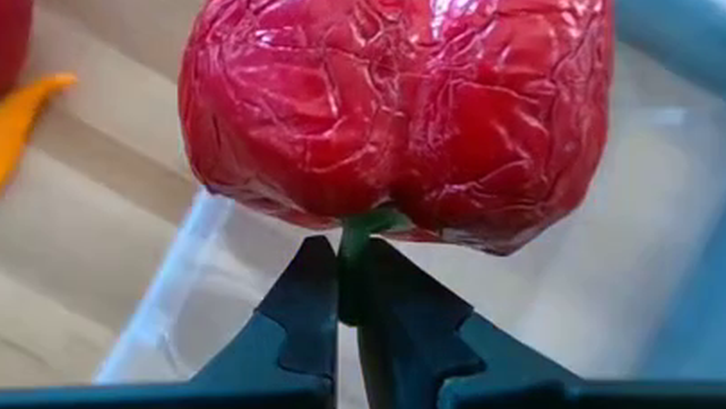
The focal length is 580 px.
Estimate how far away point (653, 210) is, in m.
0.22
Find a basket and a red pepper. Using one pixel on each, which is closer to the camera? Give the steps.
Basket: at (723, 182), depth: about 21.9 cm
Red pepper: at (409, 40), depth: about 8.7 cm
Depths: 8.7 < 21.9
Closer: red pepper
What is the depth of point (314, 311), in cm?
7.5
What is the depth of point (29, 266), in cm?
20.3
